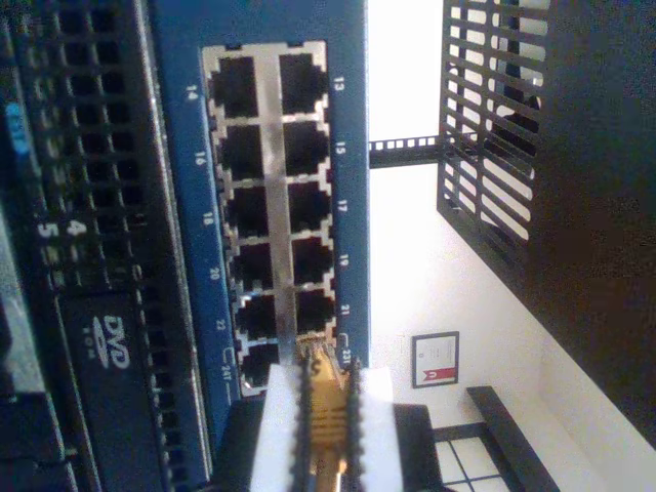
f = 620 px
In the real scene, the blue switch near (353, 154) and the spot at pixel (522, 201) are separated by 0.309m, point to point.
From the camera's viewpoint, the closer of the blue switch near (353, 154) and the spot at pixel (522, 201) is the blue switch near (353, 154).
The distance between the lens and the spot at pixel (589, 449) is 4.314m.
